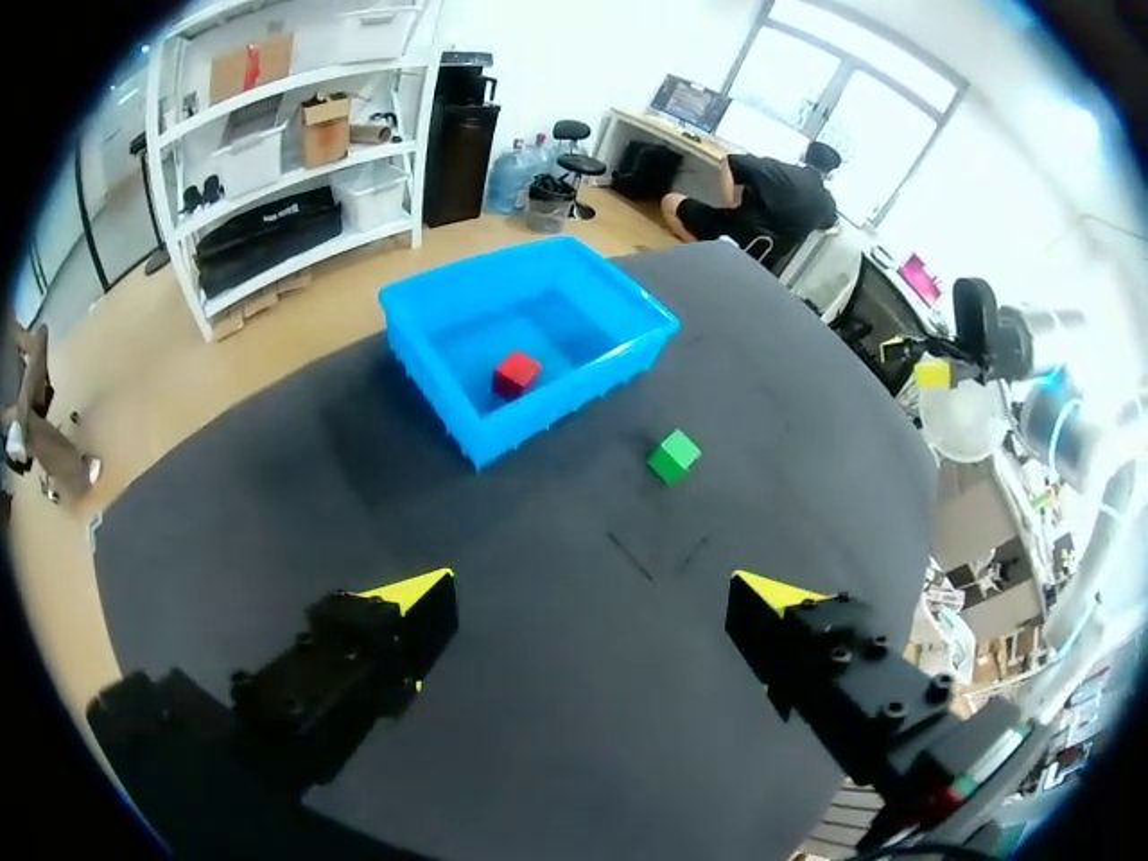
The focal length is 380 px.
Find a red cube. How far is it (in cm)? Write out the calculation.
Position in the image: (517, 375)
Opposite edges: (501, 395), (528, 355)
Span in the image = sqrt((528 - 501)^2 + (395 - 355)^2) = 48 px
Real span: about 4.1 cm
Depth = focal length * real span / span in the image = 380 * 4.1 / 48 = 32.5 cm
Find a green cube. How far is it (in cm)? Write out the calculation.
Position in the image: (673, 454)
Opposite edges: (656, 474), (691, 440)
Span in the image = sqrt((691 - 656)^2 + (474 - 440)^2) = 49 px
Real span: about 4.2 cm
Depth = focal length * real span / span in the image = 380 * 4.2 / 49 = 32.6 cm
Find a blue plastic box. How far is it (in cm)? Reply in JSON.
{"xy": [470, 339], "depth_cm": 34.6}
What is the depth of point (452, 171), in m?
1.433
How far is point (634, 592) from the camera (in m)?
0.266
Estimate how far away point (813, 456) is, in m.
0.414
